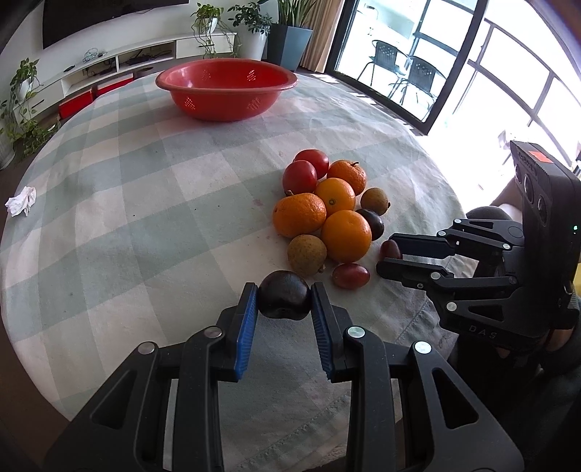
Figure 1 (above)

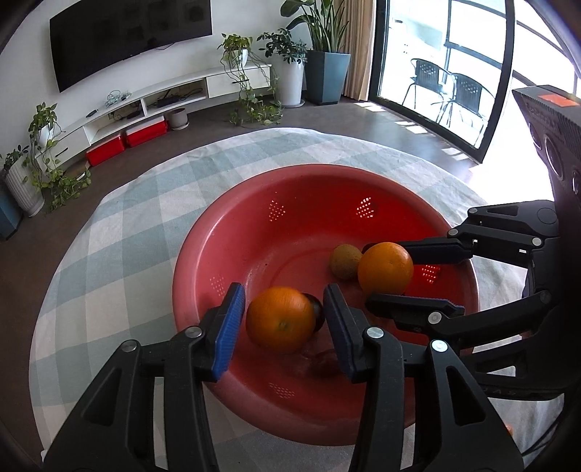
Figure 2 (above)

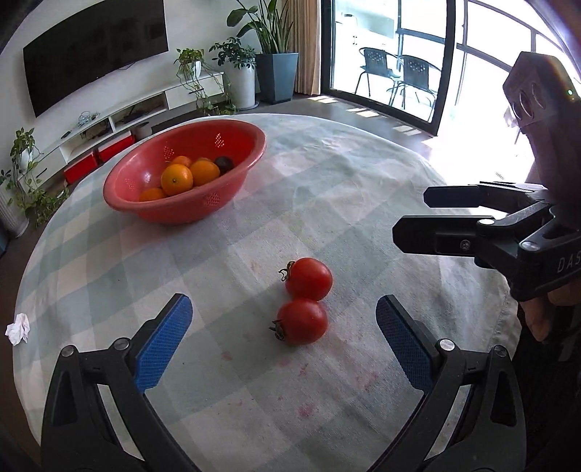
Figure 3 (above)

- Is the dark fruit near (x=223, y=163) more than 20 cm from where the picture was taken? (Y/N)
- Y.
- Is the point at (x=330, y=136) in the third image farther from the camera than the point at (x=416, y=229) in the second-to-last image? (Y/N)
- Y.
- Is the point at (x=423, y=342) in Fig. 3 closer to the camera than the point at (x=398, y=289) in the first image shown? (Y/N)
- Y.
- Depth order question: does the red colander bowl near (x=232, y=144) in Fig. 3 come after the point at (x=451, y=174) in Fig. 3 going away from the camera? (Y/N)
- N.
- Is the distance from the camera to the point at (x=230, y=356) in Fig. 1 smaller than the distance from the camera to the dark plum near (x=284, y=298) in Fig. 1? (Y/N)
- Y.
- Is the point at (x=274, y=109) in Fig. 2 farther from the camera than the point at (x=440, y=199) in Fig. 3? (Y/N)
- Y.
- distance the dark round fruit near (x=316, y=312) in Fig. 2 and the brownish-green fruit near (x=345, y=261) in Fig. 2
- Roughly 6.0 cm.
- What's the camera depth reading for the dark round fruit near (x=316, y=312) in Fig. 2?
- Roughly 11.4 cm.
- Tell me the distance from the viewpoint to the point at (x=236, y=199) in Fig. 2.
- Roughly 16.0 cm.
